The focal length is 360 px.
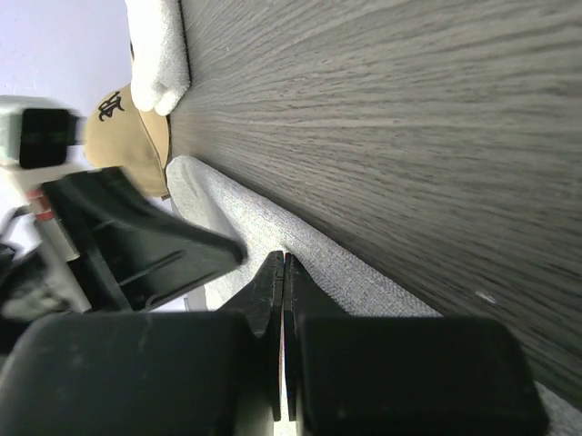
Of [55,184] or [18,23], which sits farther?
[18,23]

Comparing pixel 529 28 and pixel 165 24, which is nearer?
pixel 529 28

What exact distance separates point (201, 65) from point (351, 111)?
191mm

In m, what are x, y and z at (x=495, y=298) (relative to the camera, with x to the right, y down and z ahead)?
(0.039, 0.015, 0.068)

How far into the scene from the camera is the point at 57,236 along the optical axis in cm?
21.3

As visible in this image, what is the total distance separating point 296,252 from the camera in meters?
0.140

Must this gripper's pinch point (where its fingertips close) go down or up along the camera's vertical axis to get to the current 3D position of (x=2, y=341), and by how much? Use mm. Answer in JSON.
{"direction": "down", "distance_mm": 76}

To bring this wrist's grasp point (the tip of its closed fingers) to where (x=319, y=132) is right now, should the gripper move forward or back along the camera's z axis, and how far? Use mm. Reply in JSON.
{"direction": "back", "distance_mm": 32}

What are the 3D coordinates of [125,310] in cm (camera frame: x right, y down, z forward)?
(-10.5, 5.8, 22.2)

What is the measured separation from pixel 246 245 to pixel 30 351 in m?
0.179

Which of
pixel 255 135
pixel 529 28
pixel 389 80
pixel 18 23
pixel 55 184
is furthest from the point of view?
pixel 18 23

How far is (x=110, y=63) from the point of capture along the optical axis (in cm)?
65.1

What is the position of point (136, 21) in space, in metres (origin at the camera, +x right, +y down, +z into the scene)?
(-0.148, -0.187, 0.336)

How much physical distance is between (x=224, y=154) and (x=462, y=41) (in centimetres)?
19.2

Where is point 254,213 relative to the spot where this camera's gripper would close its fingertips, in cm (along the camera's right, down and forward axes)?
(-1.7, -2.0, 3.2)

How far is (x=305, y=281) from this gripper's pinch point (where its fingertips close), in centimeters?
4.4

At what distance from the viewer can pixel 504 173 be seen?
61 mm

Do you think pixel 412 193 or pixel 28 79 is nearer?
pixel 412 193

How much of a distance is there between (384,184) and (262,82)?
0.089m

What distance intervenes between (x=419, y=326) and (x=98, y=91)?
30.09 inches

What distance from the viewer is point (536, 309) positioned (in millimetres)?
60

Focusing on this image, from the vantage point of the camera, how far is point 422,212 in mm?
81

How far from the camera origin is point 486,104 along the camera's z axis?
62mm

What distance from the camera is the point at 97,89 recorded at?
0.654m

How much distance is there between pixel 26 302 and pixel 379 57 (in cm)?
29.0

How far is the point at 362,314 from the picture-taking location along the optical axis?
10.4 centimetres

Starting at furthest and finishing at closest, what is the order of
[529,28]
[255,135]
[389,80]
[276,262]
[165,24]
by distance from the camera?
[165,24], [255,135], [276,262], [389,80], [529,28]
